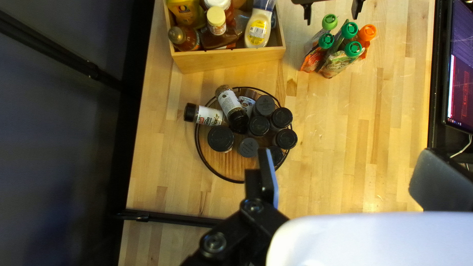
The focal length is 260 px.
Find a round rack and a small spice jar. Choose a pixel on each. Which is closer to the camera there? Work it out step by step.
Round rack: pixel (227, 164), depth ~ 66.3 cm
Small spice jar: pixel (220, 137), depth ~ 53.1 cm
Compare the depths: 53.1 < 66.3
Answer: small spice jar
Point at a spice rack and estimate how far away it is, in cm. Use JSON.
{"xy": [194, 61], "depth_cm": 62.3}
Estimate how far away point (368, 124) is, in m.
0.683
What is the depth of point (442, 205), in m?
0.127
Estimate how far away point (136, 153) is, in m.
0.682
